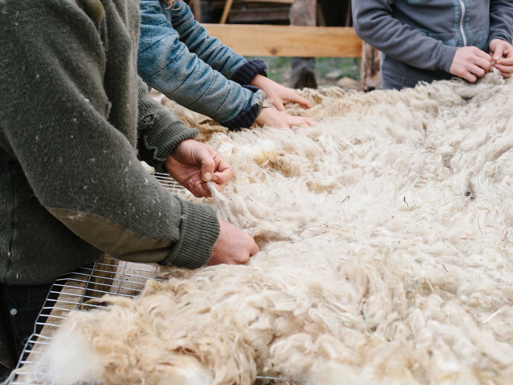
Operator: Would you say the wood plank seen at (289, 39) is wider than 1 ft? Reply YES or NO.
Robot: NO
